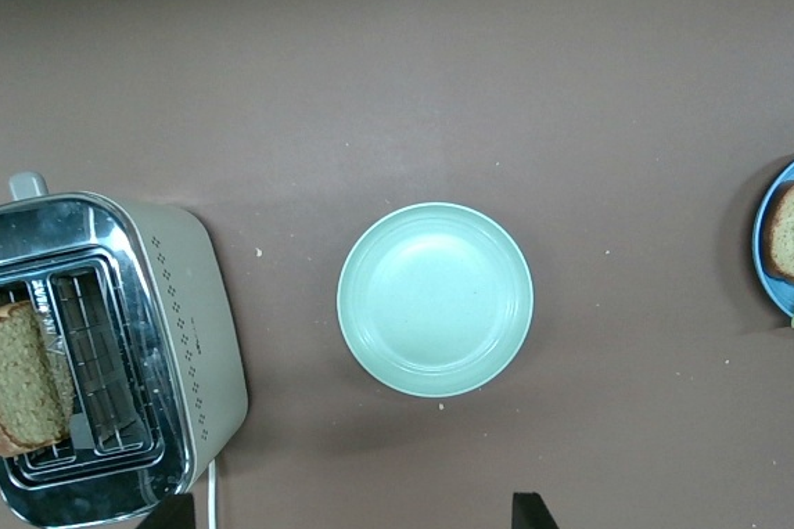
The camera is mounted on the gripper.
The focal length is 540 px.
Moving the toaster away from the photo's centre by pushing: which side is the pusher on, left or right?
Answer: right
Does the toaster fall inside the left half of the frame?
Answer: yes
